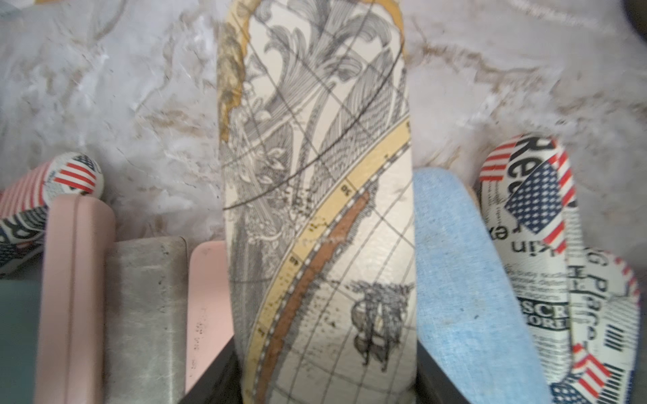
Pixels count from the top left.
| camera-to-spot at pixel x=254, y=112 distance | 6.5 centimetres |
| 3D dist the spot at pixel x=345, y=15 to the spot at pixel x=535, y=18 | 29.0 centimetres |
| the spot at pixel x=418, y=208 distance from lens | 14.4 centimetres |
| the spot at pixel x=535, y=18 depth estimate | 22.3 centimetres |
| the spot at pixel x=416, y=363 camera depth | 6.0 centimetres |
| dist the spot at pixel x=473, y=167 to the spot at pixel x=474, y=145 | 1.9 centimetres |
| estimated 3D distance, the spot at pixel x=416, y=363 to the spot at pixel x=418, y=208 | 10.0 centimetres |
